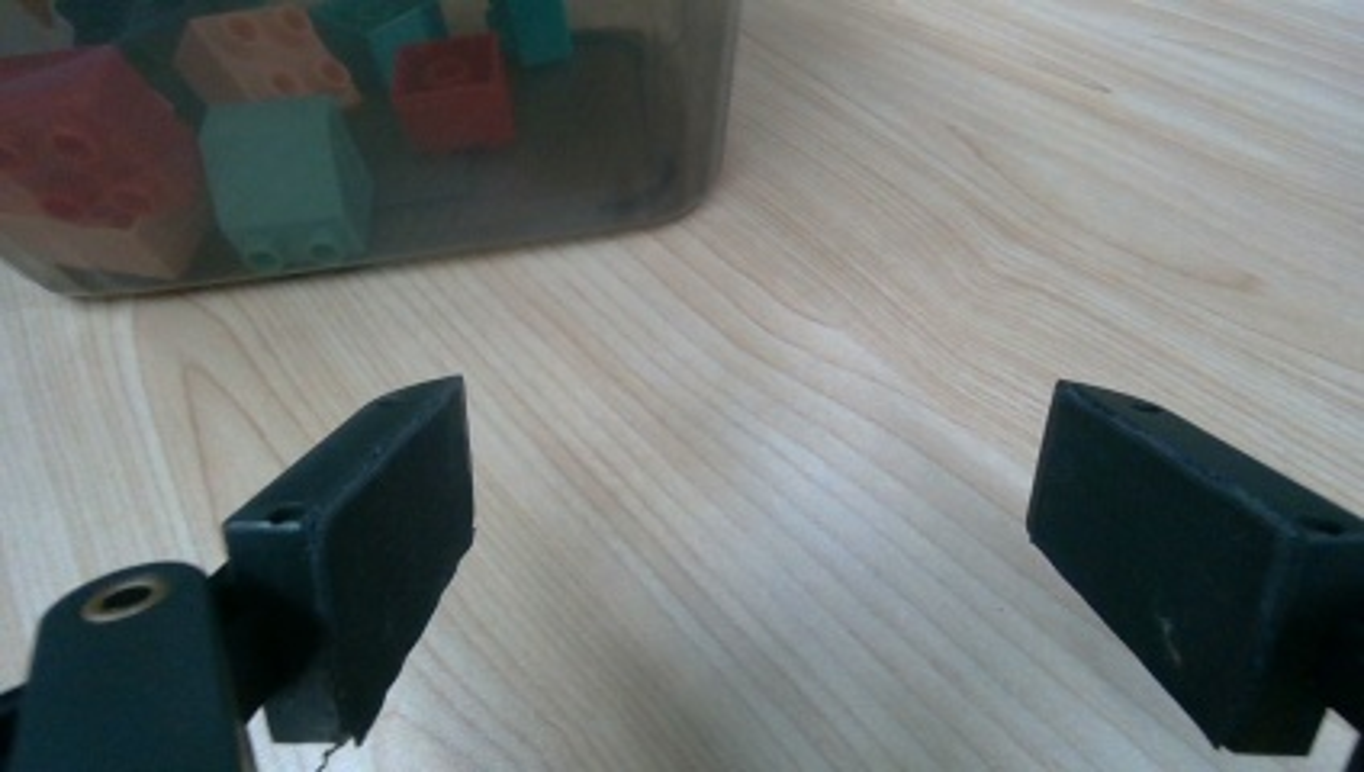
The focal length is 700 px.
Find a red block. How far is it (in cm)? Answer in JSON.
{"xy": [451, 88], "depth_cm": 15.5}
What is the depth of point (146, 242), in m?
0.175
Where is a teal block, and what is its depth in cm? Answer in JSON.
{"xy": [291, 184], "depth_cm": 16.8}
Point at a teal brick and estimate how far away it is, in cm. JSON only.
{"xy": [361, 46], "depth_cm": 14.4}
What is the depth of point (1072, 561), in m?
0.087
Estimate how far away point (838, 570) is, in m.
0.139
